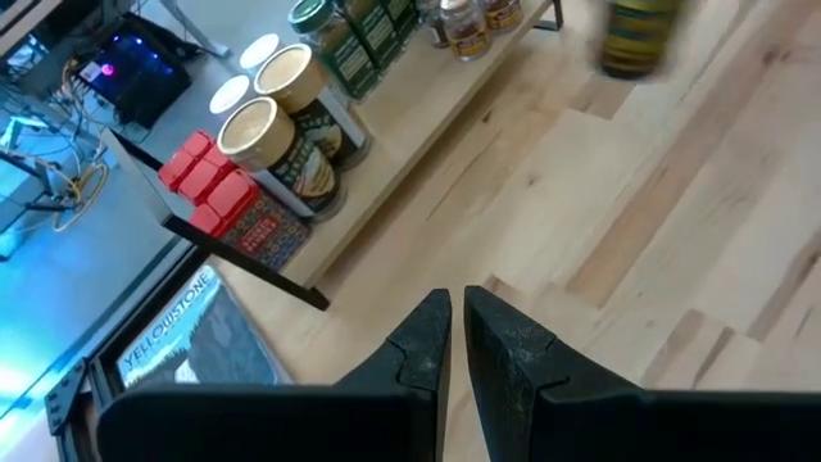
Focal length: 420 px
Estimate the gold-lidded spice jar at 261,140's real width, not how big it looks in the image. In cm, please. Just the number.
5.3
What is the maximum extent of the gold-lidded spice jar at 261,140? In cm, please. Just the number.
12.2
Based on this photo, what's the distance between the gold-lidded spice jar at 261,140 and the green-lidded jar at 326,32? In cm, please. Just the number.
15.8
